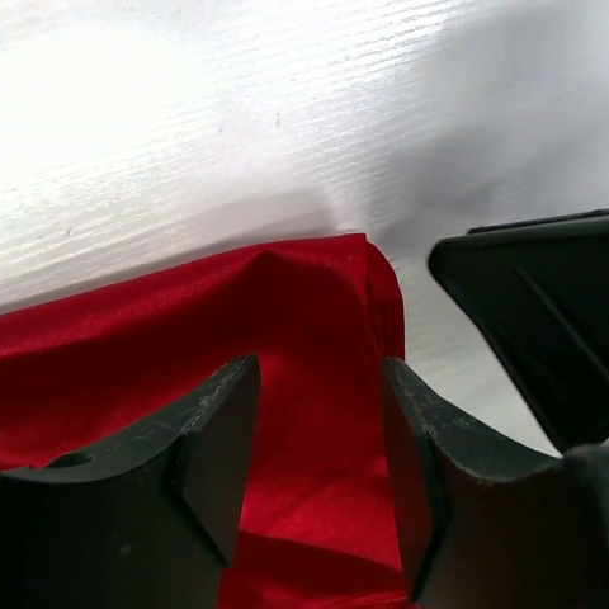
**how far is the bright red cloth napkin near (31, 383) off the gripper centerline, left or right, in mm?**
Left: 115 mm.

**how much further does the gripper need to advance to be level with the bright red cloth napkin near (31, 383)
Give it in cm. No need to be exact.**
2 cm.

